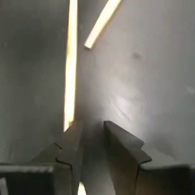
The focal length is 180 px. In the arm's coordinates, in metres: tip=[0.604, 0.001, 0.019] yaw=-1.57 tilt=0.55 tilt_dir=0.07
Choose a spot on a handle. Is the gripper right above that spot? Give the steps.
Handle: at (68, 117)
Spot straight below the gripper: (94, 127)
Offset right in the image ≈ -0.017 m
Offset up in the image ≈ 0.006 m
Image right, in the arm's axes = (cos(yaw), sin(yaw)) = (cos(-1.57), sin(-1.57)) = (0.001, -1.000)
Image up, in the arm's axes = (-sin(yaw), cos(yaw)) = (1.000, 0.001)
Move = offset right * image right + offset up * image up = -0.017 * (0.001, -1.000) + 0.006 * (1.000, 0.001) = (0.006, 0.017) m
Goal = tip + move = (0.604, 0.001) + (0.006, 0.017) = (0.610, 0.018) m
Length of the move = sqrt(0.006^2 + 0.017^2) = 0.018 m
Lined up (within 0.02 m)? 0.018 < 0.02, so yes
